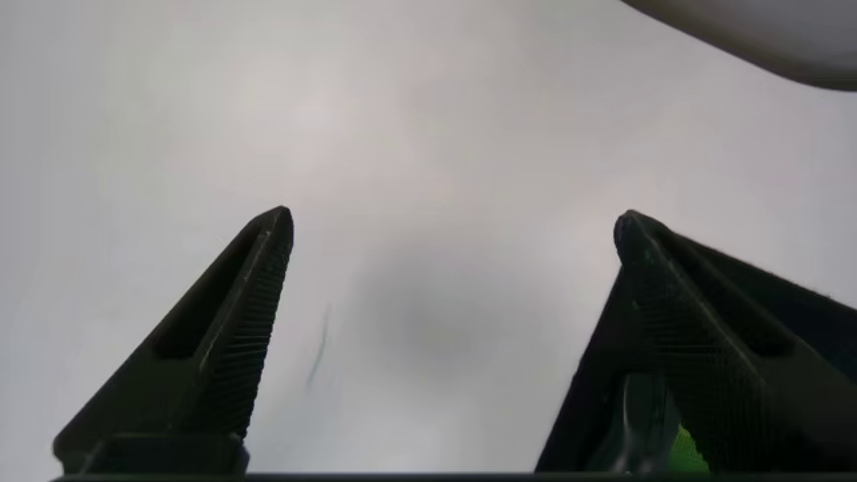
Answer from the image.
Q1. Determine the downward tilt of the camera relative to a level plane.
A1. 79°

